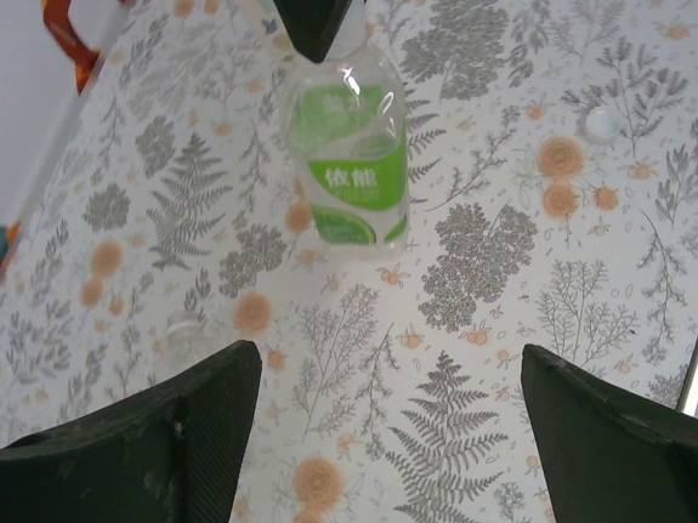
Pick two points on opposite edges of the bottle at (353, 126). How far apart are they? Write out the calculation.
Physical span ≈ 5.8 cm
Endpoints: (286, 131), (405, 123)
Span in the image = √((405 - 286)² + (131 - 123)²) = 119 px
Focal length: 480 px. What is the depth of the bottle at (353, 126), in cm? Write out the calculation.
Depth = focal length × physical span / span in the image = 480 × 5.8 / 119 = 23.4 cm
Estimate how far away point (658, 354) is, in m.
0.38
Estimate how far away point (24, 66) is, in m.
0.55
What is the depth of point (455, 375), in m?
0.42
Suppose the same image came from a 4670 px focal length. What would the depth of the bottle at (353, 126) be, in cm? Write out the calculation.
Depth = focal length × physical span / span in the image = 4670 × 5.8 / 119 = 227.6 cm
